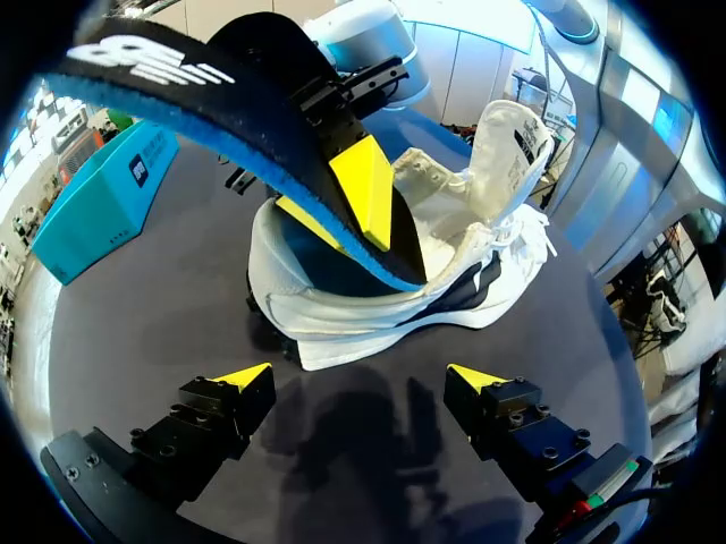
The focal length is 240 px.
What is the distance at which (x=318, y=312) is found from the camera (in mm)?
127

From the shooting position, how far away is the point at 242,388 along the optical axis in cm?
7.8

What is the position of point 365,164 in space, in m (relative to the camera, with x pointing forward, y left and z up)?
(0.087, -0.002, 0.044)

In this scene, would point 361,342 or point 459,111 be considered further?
point 459,111

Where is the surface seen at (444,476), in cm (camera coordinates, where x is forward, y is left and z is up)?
(13.0, -6.5, -15.5)

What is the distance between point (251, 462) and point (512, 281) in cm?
26.1

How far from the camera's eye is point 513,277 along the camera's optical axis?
17.5 cm

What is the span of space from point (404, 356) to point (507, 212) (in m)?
0.13

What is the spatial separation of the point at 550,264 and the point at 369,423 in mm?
292

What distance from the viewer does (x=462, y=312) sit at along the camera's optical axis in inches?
7.09

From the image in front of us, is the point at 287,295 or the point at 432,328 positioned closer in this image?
the point at 287,295

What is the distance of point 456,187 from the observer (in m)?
0.16

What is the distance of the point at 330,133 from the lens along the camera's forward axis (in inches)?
3.94

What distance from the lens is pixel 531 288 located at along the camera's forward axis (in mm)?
226

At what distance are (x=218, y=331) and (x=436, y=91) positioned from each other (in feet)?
8.41

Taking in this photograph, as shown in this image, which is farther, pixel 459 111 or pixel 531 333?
pixel 459 111

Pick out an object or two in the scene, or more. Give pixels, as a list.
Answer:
- shoe (454, 272)

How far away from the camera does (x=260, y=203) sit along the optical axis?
28.8 centimetres
